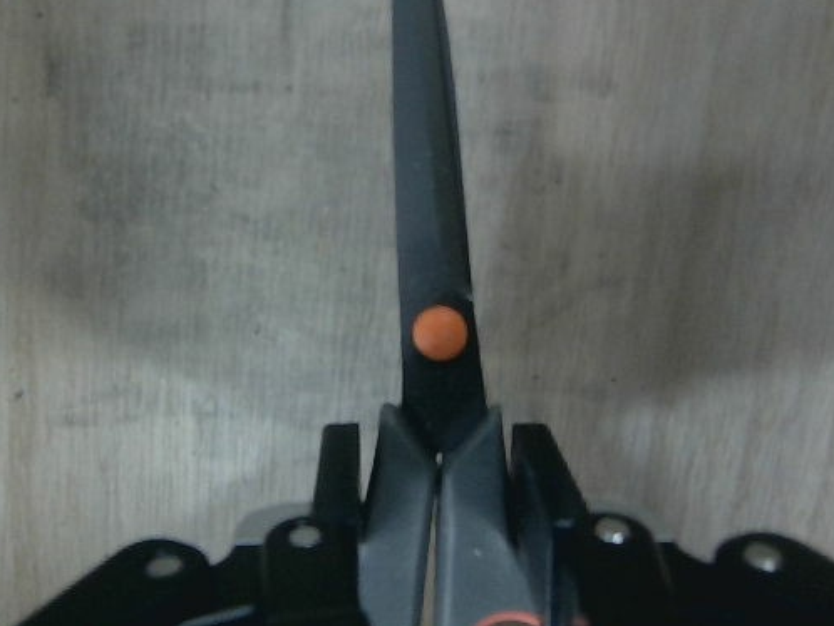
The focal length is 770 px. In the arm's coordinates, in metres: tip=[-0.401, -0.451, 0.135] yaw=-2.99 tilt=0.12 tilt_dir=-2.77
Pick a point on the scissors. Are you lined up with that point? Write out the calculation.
Scissors: pixel (468, 516)
Where the gripper would land: (434, 527)
Offset right in the image ~ 0.002 m
Offset up in the image ~ 0.011 m
Image right, in the arm's axes = (cos(yaw), sin(yaw)) = (cos(-2.99), sin(-2.99)) = (-0.989, -0.151)
Image up, in the arm's axes = (-sin(yaw), cos(yaw)) = (0.151, -0.989)
Move = offset right * image right + offset up * image up = 0.002 * (-0.989, -0.151) + 0.011 * (0.151, -0.989) = (0.000, -0.011) m
New position = tip + move = (-0.401, -0.451) + (0.000, -0.011) = (-0.401, -0.462) m
Length of the move = sqrt(0.000**2 + (-0.011)**2) = 0.011 m
Lined up (within 0.02 m)? 0.011 < 0.02, so yes
